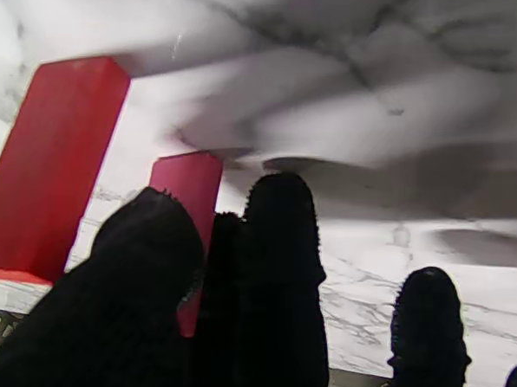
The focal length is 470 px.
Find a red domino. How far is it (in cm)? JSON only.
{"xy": [22, 234], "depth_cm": 7.7}
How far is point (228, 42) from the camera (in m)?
0.076
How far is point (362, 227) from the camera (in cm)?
13.7
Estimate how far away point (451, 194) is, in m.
0.106
